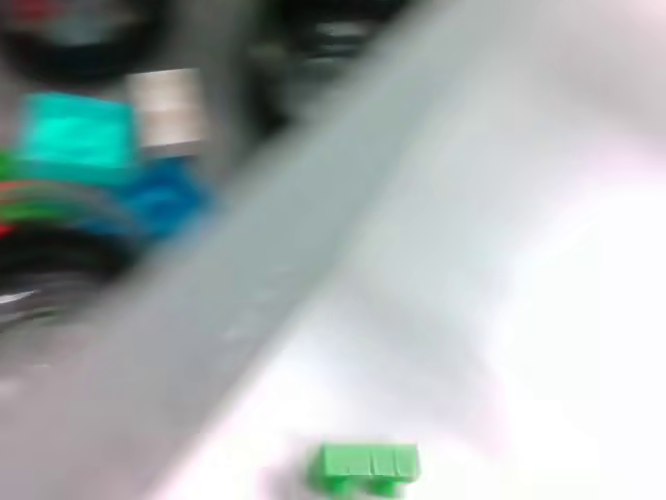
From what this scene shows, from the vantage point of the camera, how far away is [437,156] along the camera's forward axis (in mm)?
266

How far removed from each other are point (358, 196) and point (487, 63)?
0.320 feet

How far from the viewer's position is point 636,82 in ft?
1.00

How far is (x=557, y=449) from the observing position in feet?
0.74

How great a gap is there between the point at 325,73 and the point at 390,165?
47mm

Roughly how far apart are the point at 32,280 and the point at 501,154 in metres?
0.19

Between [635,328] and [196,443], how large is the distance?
0.568ft

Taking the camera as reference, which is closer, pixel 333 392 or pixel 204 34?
pixel 333 392

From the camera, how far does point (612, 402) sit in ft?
0.78

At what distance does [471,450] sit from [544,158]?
130mm

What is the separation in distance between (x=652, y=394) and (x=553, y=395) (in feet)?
0.14

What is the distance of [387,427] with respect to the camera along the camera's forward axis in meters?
0.22

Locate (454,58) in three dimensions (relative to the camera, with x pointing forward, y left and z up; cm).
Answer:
(28.9, -5.8, 8.9)

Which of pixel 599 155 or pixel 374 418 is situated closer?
pixel 374 418

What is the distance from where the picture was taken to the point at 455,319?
23.8cm

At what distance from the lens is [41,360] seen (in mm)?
197

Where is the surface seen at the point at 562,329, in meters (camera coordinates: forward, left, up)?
(0.245, -0.091, -0.029)

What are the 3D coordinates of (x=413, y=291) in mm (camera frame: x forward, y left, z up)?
(239, -33, -14)

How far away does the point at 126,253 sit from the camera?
0.687ft

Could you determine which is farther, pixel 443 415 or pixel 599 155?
pixel 599 155

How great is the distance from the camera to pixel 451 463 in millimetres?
217
